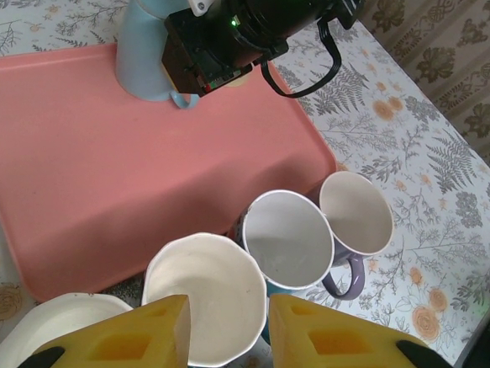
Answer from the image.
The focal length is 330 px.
### Which object has the smaller distance to the gripper's fingertips, the cream mug near (204, 294) or the light blue mug near (145, 45)?
[A] the light blue mug [B] the cream mug
[B] the cream mug

### Which one, the teal mug near (286, 237) or the lilac mug near (355, 212), is closer to the gripper's fingertips?
[A] the teal mug [B] the lilac mug
[A] the teal mug

### Where is the lilac mug near (355, 212) relative to the pink tray near (103, 172) in the image, left or right?
[A] right [B] left
[A] right

### Take the teal mug near (286, 237) as the reference point: in the frame, is the pink tray near (103, 172) up or down from it?
[A] up [B] down
[A] up

### Would the gripper's fingertips be short of the pink tray near (103, 172) after a 0.1m push forward?
[A] No [B] Yes
[B] Yes

